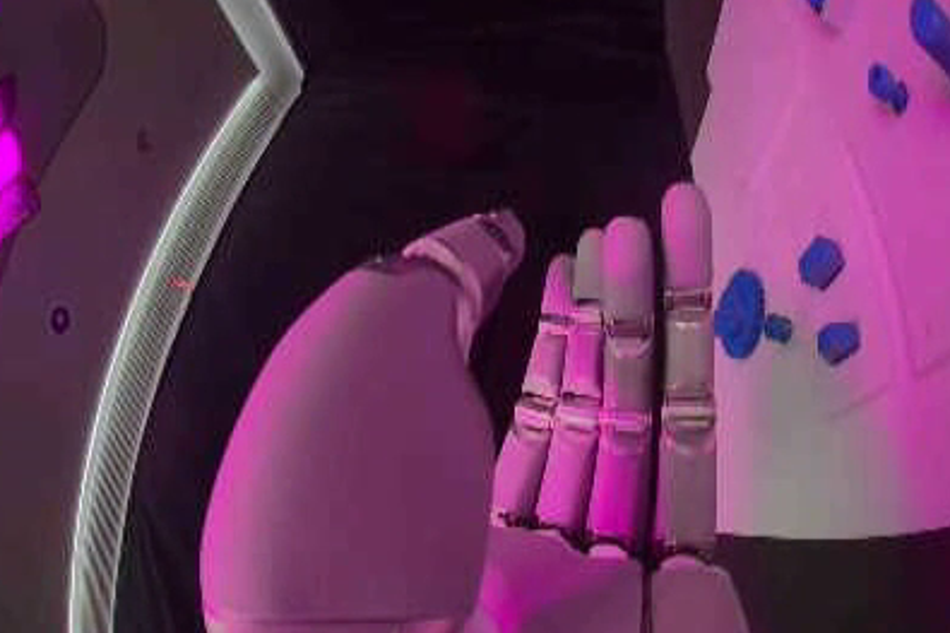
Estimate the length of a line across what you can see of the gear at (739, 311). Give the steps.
True size ≈ 5.4 cm
Edge pixels: (736, 273), (744, 357)
Size in pixels = sqrt((744 - 736)^2 + (357 - 273)^2) = 84 px
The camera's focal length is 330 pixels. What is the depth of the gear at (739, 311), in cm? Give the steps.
Depth = focal length * true size / size in pixels = 330 * 5.4 / 84 = 21.2 cm
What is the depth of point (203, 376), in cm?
102.1
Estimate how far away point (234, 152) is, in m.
1.32
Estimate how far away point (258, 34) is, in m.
1.34
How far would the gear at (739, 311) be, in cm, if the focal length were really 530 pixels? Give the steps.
Depth = focal length * true size / size in pixels = 530 * 5.4 / 84 = 34.1 cm
